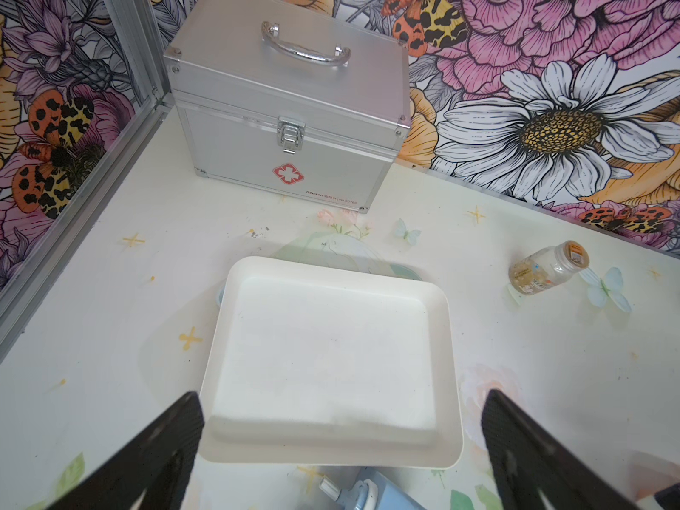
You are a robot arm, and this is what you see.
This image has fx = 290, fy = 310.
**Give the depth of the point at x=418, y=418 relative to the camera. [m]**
0.332

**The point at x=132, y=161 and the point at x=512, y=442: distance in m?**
0.491

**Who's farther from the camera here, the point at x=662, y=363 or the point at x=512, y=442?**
point at x=662, y=363

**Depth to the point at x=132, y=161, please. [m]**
0.397

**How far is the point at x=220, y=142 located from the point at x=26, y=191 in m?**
0.221

